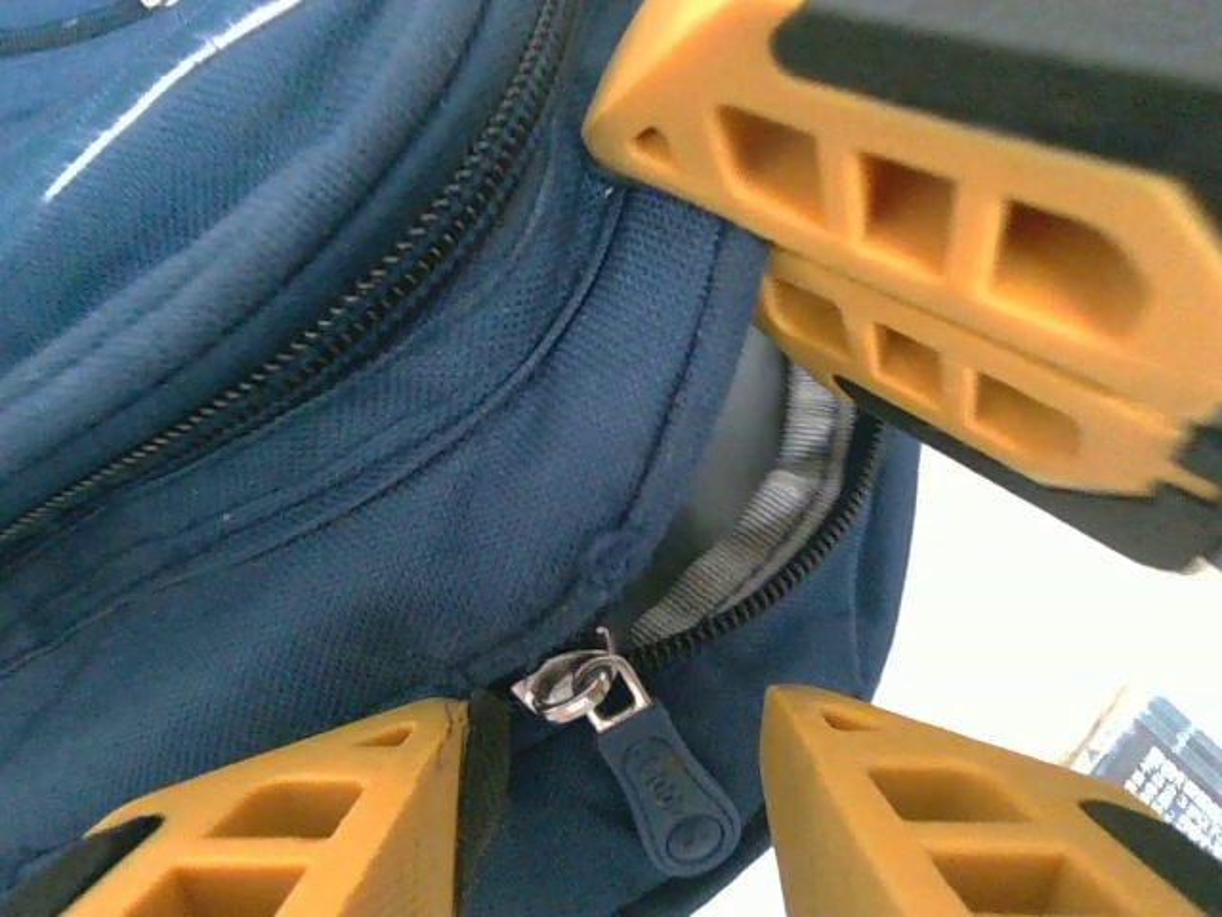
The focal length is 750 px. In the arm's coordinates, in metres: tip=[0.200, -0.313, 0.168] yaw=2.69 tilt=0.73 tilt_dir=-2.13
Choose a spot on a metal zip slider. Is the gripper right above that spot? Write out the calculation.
Metal zip slider: pixel (690, 826)
Spot straight below the gripper: (616, 733)
Gap right in the image ≈ 0.010 m
Gap up in the image ≈ -0.012 m
Image right, in the arm's axes = (cos(yaw), sin(yaw)) = (cos(2.69), sin(2.69)) = (-0.900, 0.436)
Image up, in the arm's axes = (-sin(yaw), cos(yaw)) = (-0.436, -0.900)
Move = gap right × image right + gap up × image up = 0.010 × (-0.900, 0.436) + (-0.012) × (-0.436, -0.900) = (-0.004, 0.015) m
Target = tip + move = (0.200, -0.313) + (-0.004, 0.015) = (0.196, -0.298) m
Distance to move = √((-0.004)² + 0.015²) = 0.016 m
Lined up (within 0.02 m)? 0.016 < 0.02, so yes
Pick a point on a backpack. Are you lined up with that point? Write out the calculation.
Backpack: pixel (384, 392)
Spot straight below the gripper: (616, 733)
Gap right in the image ≈ -0.028 m
Gap up in the image ≈ 0.037 m
Image right, in the arm's axes = (cos(yaw), sin(yaw)) = (cos(2.69), sin(2.69)) = (-0.900, 0.436)
Image up, in the arm's axes = (-sin(yaw), cos(yaw)) = (-0.436, -0.900)
Move = gap right × image right + gap up × image up = -0.028 × (-0.900, 0.436) + 0.037 × (-0.436, -0.900) = (0.009, -0.046) m
Target = tip + move = (0.200, -0.313) + (0.009, -0.046) = (0.209, -0.359) m
Distance to move = √(0.009² + (-0.046)²) = 0.047 m
Lined up (within 0.02 m)? 0.047 ≥ 0.02, so no
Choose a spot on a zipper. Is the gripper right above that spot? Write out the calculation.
Zipper: pixel (367, 319)
Spot straight below the gripper: (616, 733)
Gap right in the image ≈ -0.029 m
Gap up in the image ≈ 0.044 m
Image right, in the arm's axes = (cos(yaw), sin(yaw)) = (cos(2.69), sin(2.69)) = (-0.900, 0.436)
Image up, in the arm's axes = (-sin(yaw), cos(yaw)) = (-0.436, -0.900)
Move = gap right × image right + gap up × image up = -0.029 × (-0.900, 0.436) + 0.044 × (-0.436, -0.900) = (0.007, -0.052) m
Target = tip + move = (0.200, -0.313) + (0.007, -0.052) = (0.207, -0.365) m
Distance to move = √(0.007² + (-0.052)²) = 0.052 m
Lined up (within 0.02 m)? 0.052 ≥ 0.02, so no
